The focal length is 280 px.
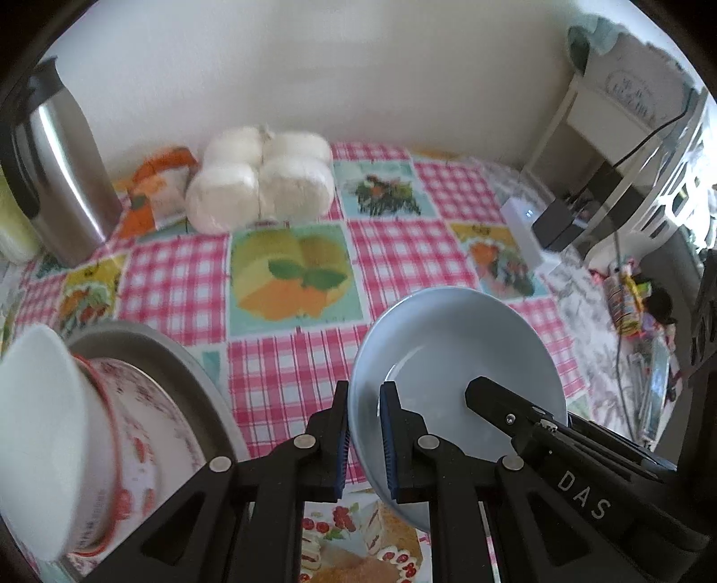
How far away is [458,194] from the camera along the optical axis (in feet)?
1.140

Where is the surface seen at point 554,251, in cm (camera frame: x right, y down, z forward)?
(25.1, -8.3, 29.0)

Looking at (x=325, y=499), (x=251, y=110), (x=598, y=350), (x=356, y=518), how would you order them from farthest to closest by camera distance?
(x=251, y=110) > (x=598, y=350) > (x=356, y=518) > (x=325, y=499)

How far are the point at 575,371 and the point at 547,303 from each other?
9.1 cm

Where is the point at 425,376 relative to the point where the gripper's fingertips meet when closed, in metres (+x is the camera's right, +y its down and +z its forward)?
(0.034, -0.001, 0.014)

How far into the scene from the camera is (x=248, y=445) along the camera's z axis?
167 mm

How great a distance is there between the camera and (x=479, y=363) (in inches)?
5.81

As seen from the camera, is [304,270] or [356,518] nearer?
[356,518]

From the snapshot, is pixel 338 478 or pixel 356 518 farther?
pixel 356 518

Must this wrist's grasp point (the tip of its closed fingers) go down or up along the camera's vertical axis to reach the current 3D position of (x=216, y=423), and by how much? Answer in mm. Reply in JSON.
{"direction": "down", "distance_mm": 23}

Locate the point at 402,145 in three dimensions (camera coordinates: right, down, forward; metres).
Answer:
(0.070, -0.300, 0.419)

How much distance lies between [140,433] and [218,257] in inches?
6.71

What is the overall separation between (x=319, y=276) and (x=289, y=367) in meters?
0.085

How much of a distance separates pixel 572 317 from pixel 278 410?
1.165ft

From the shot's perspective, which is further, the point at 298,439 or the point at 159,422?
the point at 159,422

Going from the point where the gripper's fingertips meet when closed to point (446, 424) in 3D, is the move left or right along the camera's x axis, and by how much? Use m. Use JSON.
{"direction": "right", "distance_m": 0.046}

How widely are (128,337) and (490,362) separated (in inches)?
9.18

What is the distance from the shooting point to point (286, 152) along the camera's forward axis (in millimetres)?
220

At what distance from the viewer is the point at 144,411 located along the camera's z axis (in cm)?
13.3

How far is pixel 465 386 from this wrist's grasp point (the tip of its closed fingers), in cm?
6.1

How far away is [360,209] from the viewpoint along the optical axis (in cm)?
29.6

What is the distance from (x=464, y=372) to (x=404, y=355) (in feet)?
0.126

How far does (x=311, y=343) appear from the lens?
213 millimetres

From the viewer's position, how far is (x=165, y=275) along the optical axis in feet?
0.695

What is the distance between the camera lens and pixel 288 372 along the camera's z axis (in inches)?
7.82

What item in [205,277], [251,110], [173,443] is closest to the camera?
[173,443]

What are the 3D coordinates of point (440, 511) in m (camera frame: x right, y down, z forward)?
(0.019, 0.047, 0.052)
